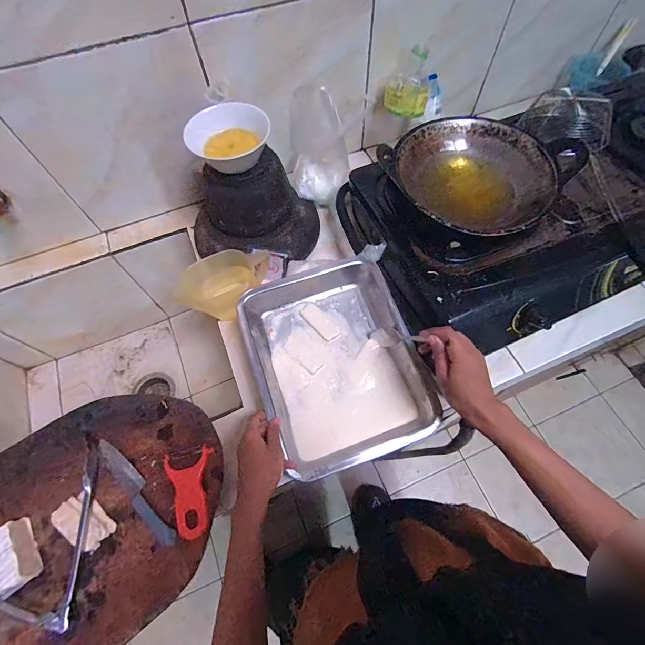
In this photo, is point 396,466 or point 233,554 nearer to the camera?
point 233,554

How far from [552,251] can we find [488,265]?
113mm

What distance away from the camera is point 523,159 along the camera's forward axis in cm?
53.3

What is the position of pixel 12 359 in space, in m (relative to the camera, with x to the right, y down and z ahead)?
(-0.743, 0.089, 0.828)

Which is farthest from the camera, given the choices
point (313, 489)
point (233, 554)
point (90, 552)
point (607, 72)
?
point (313, 489)

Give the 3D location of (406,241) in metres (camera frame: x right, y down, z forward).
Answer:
(0.132, -0.127, 0.544)

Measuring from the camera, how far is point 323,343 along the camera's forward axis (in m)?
0.565

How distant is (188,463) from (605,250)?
696 mm

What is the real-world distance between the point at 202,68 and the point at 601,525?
0.789 m

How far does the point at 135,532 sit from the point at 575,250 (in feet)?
2.475

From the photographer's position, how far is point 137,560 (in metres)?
0.443

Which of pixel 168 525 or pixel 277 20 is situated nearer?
pixel 168 525

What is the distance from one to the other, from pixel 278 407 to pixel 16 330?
0.683 meters

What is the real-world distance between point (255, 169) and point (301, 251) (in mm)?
167

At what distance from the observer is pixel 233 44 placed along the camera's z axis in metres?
0.522

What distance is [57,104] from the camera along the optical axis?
0.517 m

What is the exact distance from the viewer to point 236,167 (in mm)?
552

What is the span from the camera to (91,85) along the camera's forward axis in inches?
20.17

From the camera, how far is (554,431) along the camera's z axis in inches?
50.14

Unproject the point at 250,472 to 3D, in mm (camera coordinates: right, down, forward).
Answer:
(-88, 183, 422)

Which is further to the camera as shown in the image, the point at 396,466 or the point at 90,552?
the point at 396,466

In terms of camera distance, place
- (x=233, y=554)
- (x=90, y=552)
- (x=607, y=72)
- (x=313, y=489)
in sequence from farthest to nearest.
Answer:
(x=313, y=489) → (x=607, y=72) → (x=90, y=552) → (x=233, y=554)

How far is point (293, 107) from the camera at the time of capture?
64.7cm
